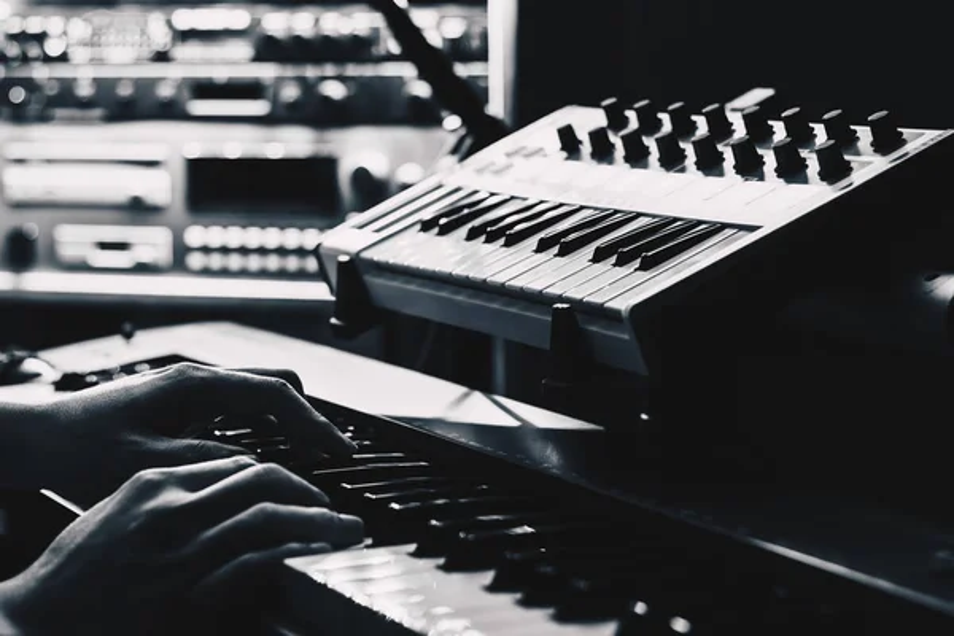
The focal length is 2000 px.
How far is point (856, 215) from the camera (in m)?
1.084
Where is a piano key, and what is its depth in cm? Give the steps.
Position in the image: (652, 242)
Endpoints: (612, 263), (695, 221)
Apparent span = √((695 − 612)² + (263 − 221)²) = 93 px
Physical span ≈ 5.2 cm
Distance from the camera = focal length × physical span ÷ apparent span = 2000 × 5.2 ÷ 93 = 111.8 cm
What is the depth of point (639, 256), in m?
1.123
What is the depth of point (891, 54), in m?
1.394
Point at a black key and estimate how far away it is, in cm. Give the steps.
Position in the image: (455, 527)
Endpoints: (418, 541), (557, 514)
Apparent span = √((557 − 418)² + (541 − 514)²) = 142 px
Physical span ≈ 7.0 cm
Distance from the camera = focal length × physical span ÷ apparent span = 2000 × 7.0 ÷ 142 = 98.6 cm
